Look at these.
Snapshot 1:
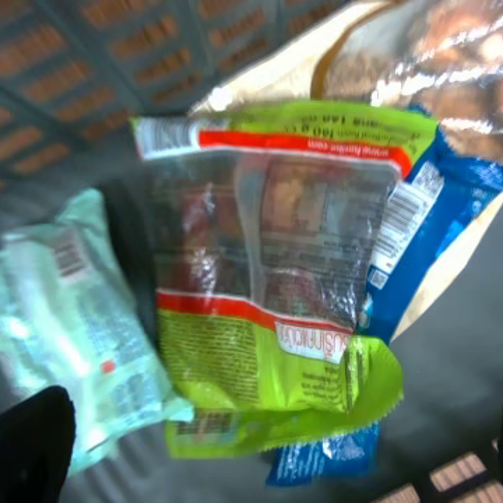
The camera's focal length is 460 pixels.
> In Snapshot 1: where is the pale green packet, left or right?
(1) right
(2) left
(2)
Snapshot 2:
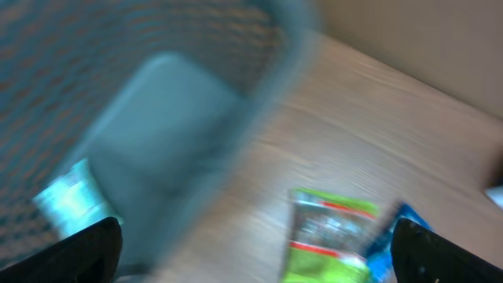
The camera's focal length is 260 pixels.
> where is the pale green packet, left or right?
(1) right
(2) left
(1)
